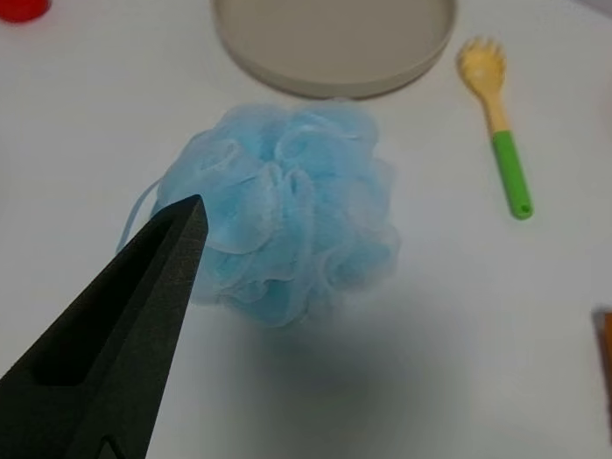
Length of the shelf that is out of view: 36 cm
Is the point at x=292, y=8 in excess of 0.23 m from the lens?
=> Yes
is the camera less than 0.35 m away from the point at x=151, y=97
=> No
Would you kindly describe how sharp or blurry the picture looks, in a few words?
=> Somewhat blurry and soft
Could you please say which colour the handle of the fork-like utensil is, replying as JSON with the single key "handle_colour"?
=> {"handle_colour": "green"}
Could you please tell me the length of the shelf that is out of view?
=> The shelf that is out of view is 36 cm long.
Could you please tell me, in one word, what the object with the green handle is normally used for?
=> Eating
